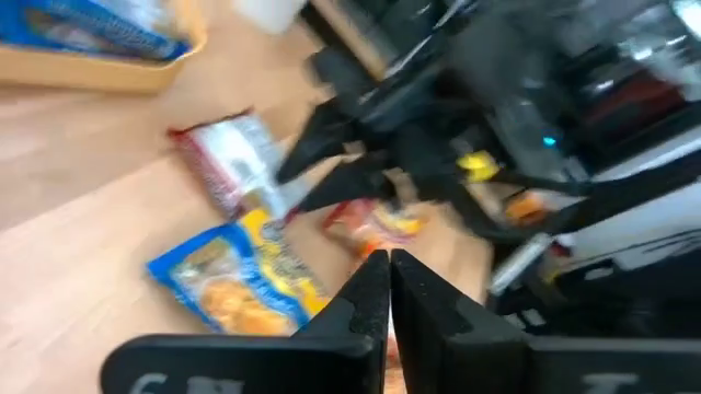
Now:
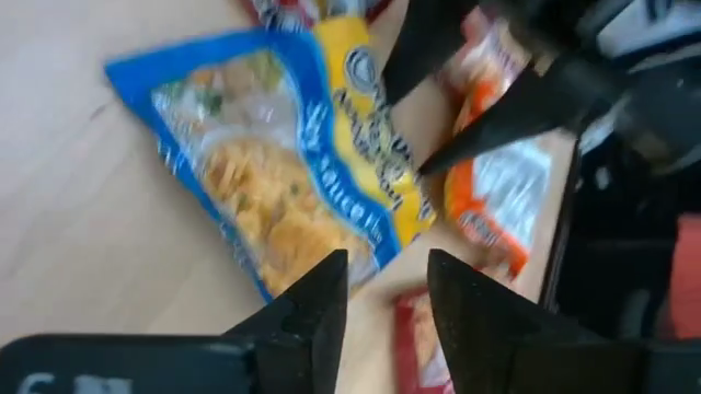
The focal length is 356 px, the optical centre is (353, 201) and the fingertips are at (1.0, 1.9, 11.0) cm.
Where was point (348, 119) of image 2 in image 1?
[267, 259]
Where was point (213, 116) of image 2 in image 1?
[200, 274]
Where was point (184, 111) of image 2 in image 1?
[186, 275]
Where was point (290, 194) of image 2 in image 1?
[244, 302]
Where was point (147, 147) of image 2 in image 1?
[168, 299]
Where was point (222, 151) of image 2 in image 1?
[208, 289]
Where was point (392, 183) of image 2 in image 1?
[296, 284]
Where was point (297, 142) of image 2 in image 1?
[242, 276]
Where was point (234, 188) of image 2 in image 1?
[217, 306]
